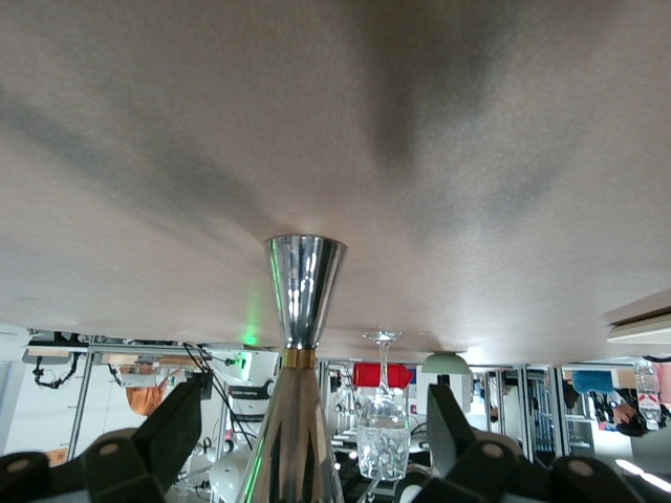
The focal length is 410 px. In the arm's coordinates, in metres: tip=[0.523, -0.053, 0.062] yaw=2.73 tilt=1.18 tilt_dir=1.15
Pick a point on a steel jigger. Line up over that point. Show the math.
Steel jigger: at (302, 314)
Going straight down, the gripper lands at: (313, 409)
Error right in the picture ≈ -0.007 m
Error up in the picture ≈ -0.005 m, ignoring height (the point only appears above the landing spot because of the viewpoint)
Picture right, in the arm's axes = (cos(yaw), sin(yaw)) = (cos(2.73), sin(2.73)) = (-0.916, 0.400)
Picture up, in the arm's axes = (-sin(yaw), cos(yaw)) = (-0.400, -0.916)
Move = error right × picture right + error up × picture up = -0.007 × (-0.916, 0.400) + (-0.005) × (-0.400, -0.916) = (0.008, 0.002) m
New position = tip + move = (0.523, -0.053) + (0.008, 0.002) = (0.531, -0.051) m
Length of the move = √(0.008² + 0.002²) = 0.008 m
Lined up already (within 0.02 m)? 0.008 < 0.02, so yes
